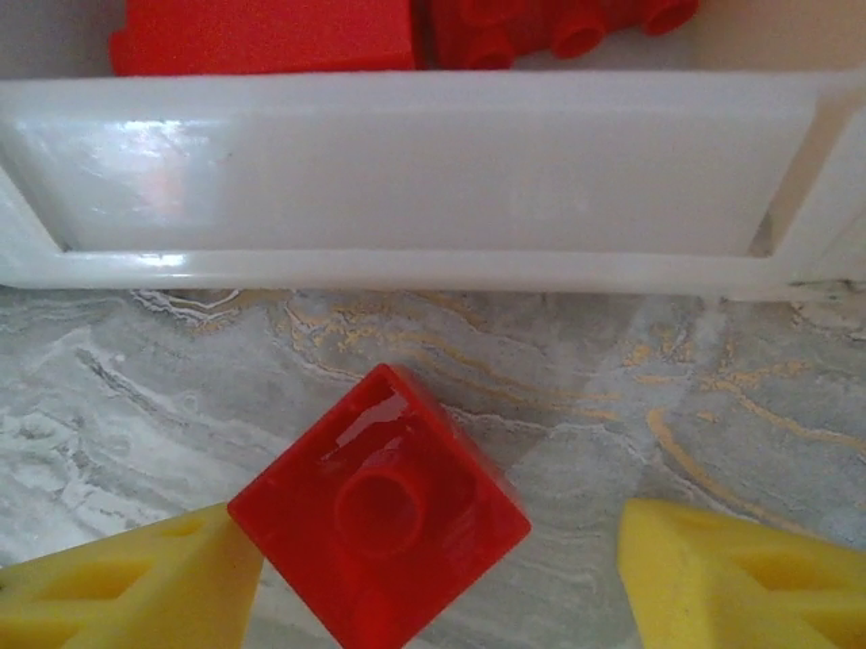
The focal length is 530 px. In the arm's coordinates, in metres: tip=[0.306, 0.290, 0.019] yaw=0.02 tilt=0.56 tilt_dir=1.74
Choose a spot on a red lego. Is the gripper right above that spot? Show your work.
Red lego: pixel (383, 513)
Where the gripper would land: (440, 524)
Offset right in the picture ≈ -0.006 m
Offset up in the picture ≈ 0.006 m
Picture right, in the arm's axes = (cos(yaw), sin(yaw)) = (cos(0.02), sin(0.02)) = (1.000, 0.020)
Picture up, in the arm's axes = (-sin(yaw), cos(yaw)) = (-0.020, 1.000)
Move = offset right × picture right + offset up × picture up = -0.006 × (1.000, 0.020) + 0.006 × (-0.020, 1.000) = (-0.006, 0.006) m
New position = tip + move = (0.306, 0.290) + (-0.006, 0.006) = (0.300, 0.296) m
Length of the move = √((-0.006)² + 0.006²) = 0.008 m
Lined up (within 0.02 m)? 0.008 < 0.02, so yes
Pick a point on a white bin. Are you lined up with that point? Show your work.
White bin: pixel (629, 168)
Where the gripper would land: (440, 524)
Offset right in the picture ≈ 0.026 m
Offset up in the picture ≈ 0.048 m
Picture right, in the arm's axes = (cos(yaw), sin(yaw)) = (cos(0.02), sin(0.02)) = (1.000, 0.020)
Picture up, in the arm's axes = (-sin(yaw), cos(yaw)) = (-0.020, 1.000)
Move = offset right × picture right + offset up × picture up = 0.026 × (1.000, 0.020) + 0.048 × (-0.020, 1.000) = (0.025, 0.049) m
New position = tip + move = (0.306, 0.290) + (0.025, 0.049) = (0.331, 0.339) m
Length of the move = √(0.025² + 0.049²) = 0.055 m
Lined up (within 0.02 m)? 0.055 ≥ 0.02, so no
